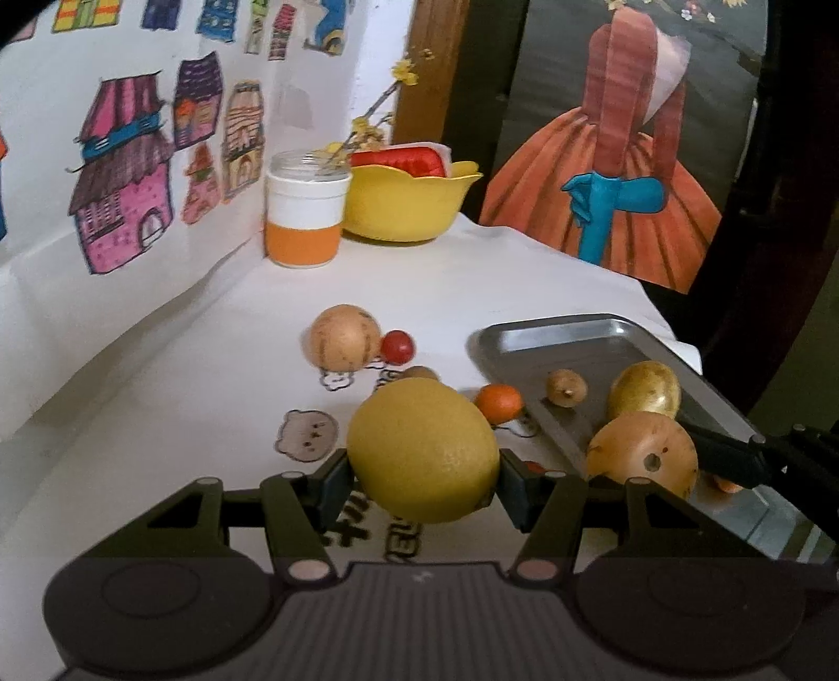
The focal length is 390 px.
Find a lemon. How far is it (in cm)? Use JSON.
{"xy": [420, 448], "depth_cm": 12.2}
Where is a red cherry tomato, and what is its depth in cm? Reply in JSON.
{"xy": [397, 346], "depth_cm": 26.2}
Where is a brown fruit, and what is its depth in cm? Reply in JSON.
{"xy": [642, 443], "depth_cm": 13.0}
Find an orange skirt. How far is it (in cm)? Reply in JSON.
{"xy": [662, 246], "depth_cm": 78.5}
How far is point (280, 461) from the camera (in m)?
0.190
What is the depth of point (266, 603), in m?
0.050
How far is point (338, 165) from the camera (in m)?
0.331
